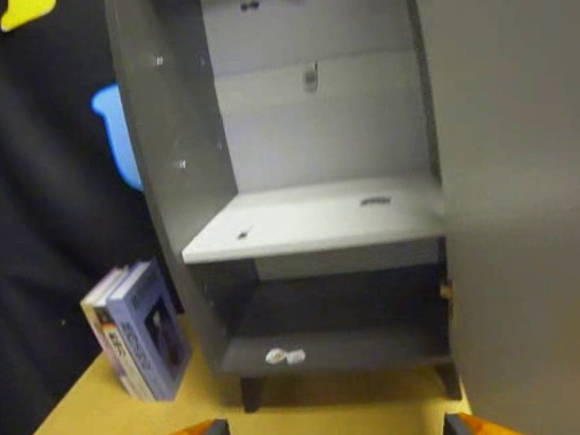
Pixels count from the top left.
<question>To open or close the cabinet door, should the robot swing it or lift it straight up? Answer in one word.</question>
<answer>Swing</answer>
<question>Find the distance between the dark bottom shelf @ (x=340, y=349) and the camera. Report lengths in cm.</question>
<answer>59.6 cm</answer>
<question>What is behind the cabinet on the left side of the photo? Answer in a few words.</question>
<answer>A dark, fabric-like backdrop</answer>
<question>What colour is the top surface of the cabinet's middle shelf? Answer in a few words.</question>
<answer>White or very light grey</answer>
<question>Camera-wise, the grey shoe cabinet @ (x=165, y=128) or pixel (x=188, y=334), which is closer?</question>
<answer>the grey shoe cabinet @ (x=165, y=128)</answer>
